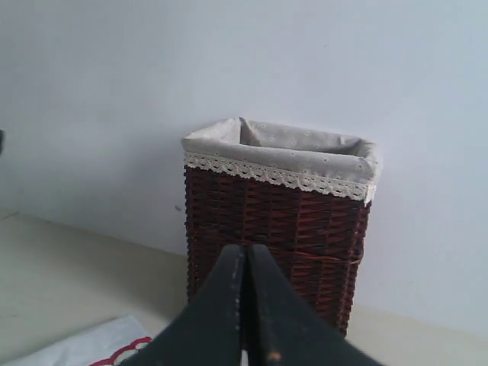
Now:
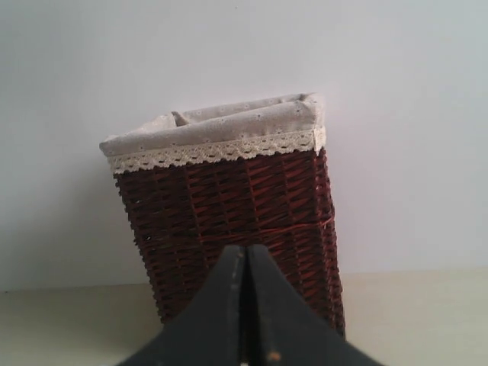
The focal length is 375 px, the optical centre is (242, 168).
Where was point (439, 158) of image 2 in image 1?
[467, 231]
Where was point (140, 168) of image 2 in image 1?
[210, 169]
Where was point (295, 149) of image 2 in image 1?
[347, 196]
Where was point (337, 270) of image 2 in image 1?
[351, 303]
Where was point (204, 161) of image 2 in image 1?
[266, 181]
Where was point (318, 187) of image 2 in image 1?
[356, 232]
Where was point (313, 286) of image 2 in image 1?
[324, 310]
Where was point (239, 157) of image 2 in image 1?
[297, 187]
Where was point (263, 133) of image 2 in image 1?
[323, 175]
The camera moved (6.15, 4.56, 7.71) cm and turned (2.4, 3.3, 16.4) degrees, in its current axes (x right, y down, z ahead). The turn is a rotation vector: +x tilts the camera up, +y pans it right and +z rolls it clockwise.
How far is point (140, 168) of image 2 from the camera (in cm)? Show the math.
In image 1: (210, 169)
Lens distortion: small
With the camera's turn undone = (210, 169) rotated by (-2.4, -3.3, -16.4) degrees = (192, 197)
Shift in x = 192 − 140 = 52 px
Pixels from centre = 192 − 242 = -50 px
Depth = (focal length × move right − pixels from centre × move ahead) ÷ shift = (375 × 6.15 − (-50) × 7.71) ÷ 52 = (2306.25 − (-385.5)) ÷ 52 = 2691.75 ÷ 52 = 51.8 cm
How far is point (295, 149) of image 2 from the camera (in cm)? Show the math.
In image 1: (347, 196)
Lens distortion: small
With the camera's turn undone = (347, 196) rotated by (-2.4, -3.3, -16.4) degrees = (330, 184)
Shift in x = 330 − 295 = 35 px
Pixels from centre = 330 − 242 = 88 px
Depth = (focal length × move right − pixels from centre × move ahead) ÷ shift = (375 × 6.15 − 88 × 7.71) ÷ 35 = (2306.25 − 678.48) ÷ 35 = 1627.77 ÷ 35 = 46.5 cm
